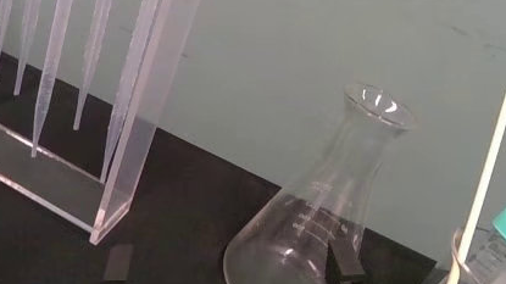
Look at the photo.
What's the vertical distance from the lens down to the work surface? About 0.232 m
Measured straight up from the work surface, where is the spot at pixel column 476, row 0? About 0.183 m
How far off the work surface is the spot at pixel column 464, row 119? About 0.048 m
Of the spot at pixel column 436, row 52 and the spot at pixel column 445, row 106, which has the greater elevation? The spot at pixel column 436, row 52
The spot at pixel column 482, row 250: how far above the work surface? About 0.094 m
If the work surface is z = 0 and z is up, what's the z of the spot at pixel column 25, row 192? About 0.000 m
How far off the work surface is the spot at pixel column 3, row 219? About 0.000 m
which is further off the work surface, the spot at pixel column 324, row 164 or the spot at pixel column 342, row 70 The spot at pixel column 324, row 164
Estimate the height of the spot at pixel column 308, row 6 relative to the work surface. About 0.103 m
